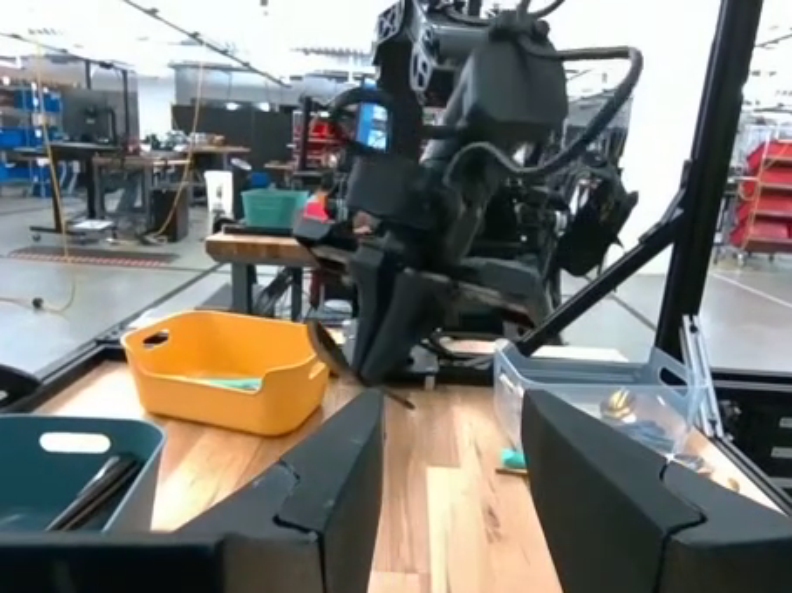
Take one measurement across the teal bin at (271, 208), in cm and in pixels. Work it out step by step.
Real span: about 20.0 cm
Opposite edges: (243, 208), (302, 208)
Span in the image = 302 - 243 = 59 px
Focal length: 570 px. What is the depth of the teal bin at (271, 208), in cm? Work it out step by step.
Distance from the camera = focal length * real span / span in the image = 570 * 20.0 / 59 = 193.2 cm
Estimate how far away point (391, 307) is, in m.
0.371
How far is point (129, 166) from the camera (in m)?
5.130
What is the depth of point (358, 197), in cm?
34.0
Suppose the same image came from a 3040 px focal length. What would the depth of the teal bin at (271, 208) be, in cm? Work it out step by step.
Distance from the camera = focal length * real span / span in the image = 3040 * 20.0 / 59 = 1030.5 cm
